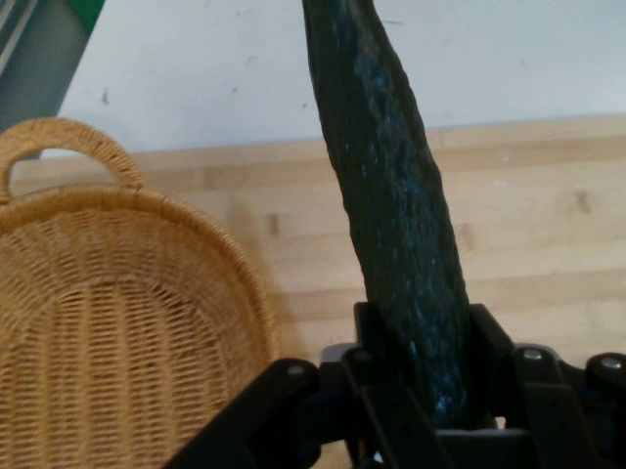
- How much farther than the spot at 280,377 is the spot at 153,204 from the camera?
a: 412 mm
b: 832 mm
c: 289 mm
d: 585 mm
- c
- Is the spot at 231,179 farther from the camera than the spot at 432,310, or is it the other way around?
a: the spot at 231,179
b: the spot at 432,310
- a
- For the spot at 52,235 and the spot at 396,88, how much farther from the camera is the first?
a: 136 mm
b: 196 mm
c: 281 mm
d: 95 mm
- c
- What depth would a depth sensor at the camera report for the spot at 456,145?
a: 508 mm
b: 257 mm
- a
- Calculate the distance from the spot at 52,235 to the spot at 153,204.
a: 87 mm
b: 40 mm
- a
